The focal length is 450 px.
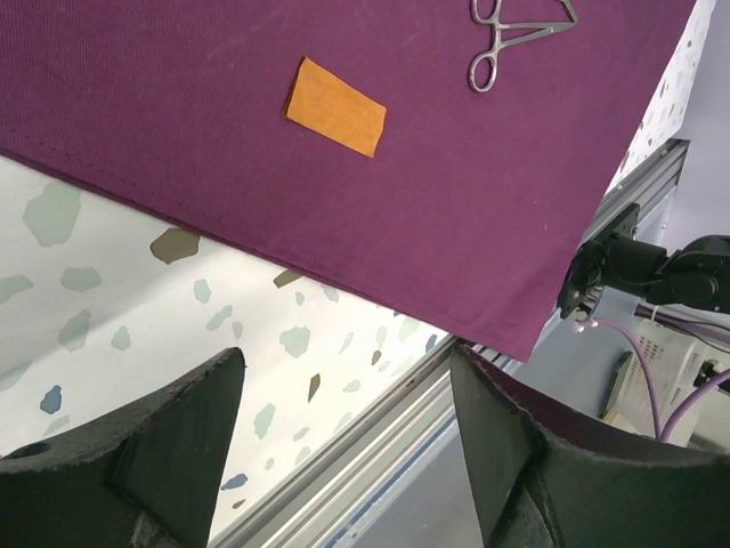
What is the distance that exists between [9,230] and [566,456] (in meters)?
0.16

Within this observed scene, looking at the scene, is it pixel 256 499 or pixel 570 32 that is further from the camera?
pixel 570 32

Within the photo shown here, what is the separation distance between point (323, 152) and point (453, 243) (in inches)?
5.26

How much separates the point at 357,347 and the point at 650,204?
0.59 m

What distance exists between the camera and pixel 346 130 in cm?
20.6

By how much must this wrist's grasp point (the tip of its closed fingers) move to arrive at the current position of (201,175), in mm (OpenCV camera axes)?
(-56, -63, 17)

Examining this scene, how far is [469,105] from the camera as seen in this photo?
0.872ft

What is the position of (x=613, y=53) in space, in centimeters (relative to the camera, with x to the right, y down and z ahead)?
(20.9, -19.5, 38.1)

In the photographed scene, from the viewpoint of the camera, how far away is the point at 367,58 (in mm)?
201

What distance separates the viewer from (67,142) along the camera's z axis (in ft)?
0.44

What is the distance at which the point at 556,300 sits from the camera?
498mm

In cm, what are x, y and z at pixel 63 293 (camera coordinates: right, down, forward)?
(-10.5, 0.6, 14.9)

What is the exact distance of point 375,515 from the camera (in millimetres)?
364

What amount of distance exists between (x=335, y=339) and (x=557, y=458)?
0.20 m

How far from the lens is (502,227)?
34.7cm

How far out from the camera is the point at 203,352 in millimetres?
197

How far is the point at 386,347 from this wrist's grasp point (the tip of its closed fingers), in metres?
0.15

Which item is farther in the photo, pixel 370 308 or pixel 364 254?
pixel 370 308

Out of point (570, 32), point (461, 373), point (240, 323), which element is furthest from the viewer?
point (570, 32)

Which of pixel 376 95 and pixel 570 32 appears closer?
pixel 376 95

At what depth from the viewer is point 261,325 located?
21.6 centimetres

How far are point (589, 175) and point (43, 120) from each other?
1.437 ft

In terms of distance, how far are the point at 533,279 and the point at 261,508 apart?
1.003ft

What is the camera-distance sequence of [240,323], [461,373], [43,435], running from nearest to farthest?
1. [461,373]
2. [43,435]
3. [240,323]

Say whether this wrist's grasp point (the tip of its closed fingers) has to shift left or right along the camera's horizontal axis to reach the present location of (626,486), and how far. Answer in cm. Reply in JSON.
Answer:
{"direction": "right", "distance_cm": 3.7}

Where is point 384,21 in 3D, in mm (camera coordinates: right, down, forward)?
(6, -117, 201)

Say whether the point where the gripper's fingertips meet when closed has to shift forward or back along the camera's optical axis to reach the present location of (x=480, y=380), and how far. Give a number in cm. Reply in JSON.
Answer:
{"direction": "back", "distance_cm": 3.6}
